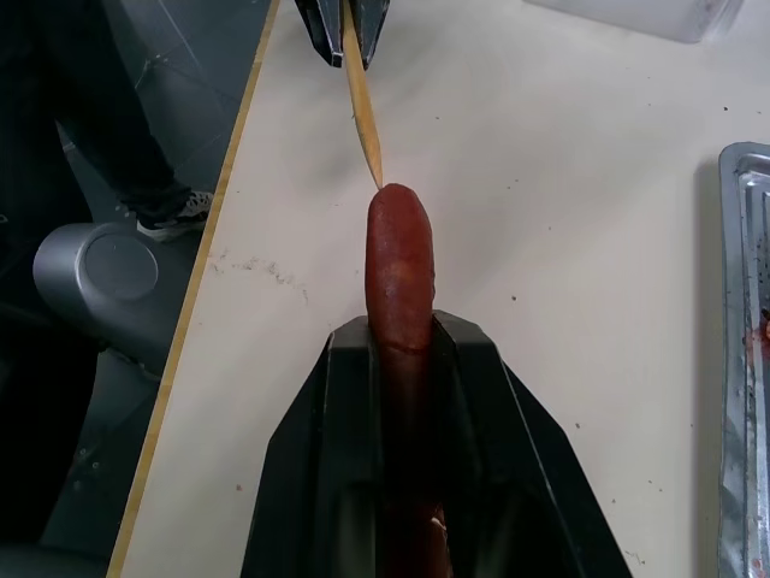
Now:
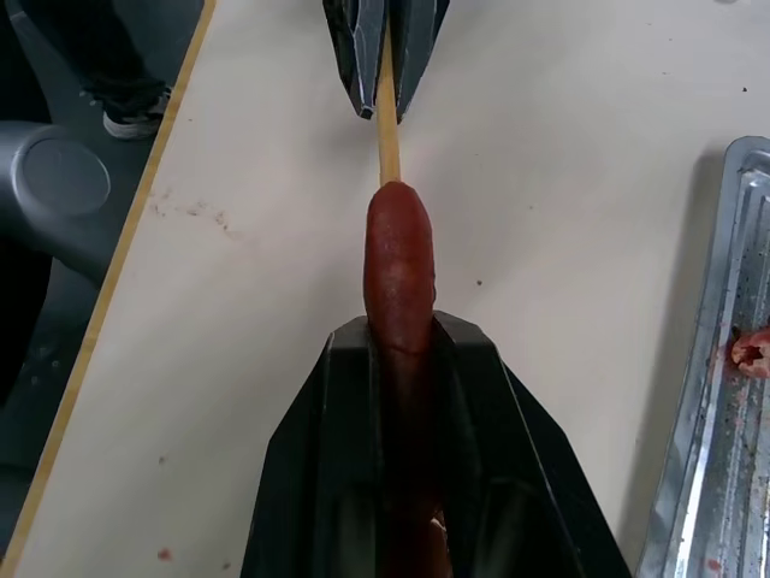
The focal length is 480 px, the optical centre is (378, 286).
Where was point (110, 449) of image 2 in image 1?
[191, 482]
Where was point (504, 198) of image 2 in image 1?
[524, 222]
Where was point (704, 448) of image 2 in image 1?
[760, 424]
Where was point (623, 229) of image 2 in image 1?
[638, 236]
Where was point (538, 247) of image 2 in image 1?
[562, 261]
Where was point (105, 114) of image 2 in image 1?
[138, 223]
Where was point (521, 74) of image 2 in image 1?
[521, 119]
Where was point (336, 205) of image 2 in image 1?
hidden
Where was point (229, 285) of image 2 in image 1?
[285, 326]
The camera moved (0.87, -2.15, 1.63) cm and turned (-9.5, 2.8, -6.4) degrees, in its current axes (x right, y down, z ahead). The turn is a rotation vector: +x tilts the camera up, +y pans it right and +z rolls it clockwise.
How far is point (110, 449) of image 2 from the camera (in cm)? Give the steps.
In image 1: (191, 482)
Lens distortion: small
Corrected for the turn = (191, 482) rotated by (9.5, -2.8, 6.4) degrees = (157, 375)
Parallax in y = 375 - 449 = -74 px
Pixels from centre = 375 - 286 = 89 px
Depth = (focal length × move down - pixels from centre × move ahead) / parallax = (480 × (-2.15) - 89 × 1.63) / (-74) = (-1032 - 145.07) / (-74) = -1177.07 / (-74) = 15.9 cm
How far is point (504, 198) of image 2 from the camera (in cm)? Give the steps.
In image 1: (524, 222)
Lens distortion: small
Corrected for the turn = (524, 222) rotated by (9.5, -2.8, 6.4) degrees = (514, 156)
Parallax in y = 156 - 198 = -42 px
Pixels from centre = 156 - 286 = -130 px
Depth = (focal length × move down - pixels from centre × move ahead) / parallax = (480 × (-2.15) - (-130) × 1.63) / (-42) = (-1032 - (-211.9)) / (-42) = -820.1 / (-42) = 19.5 cm
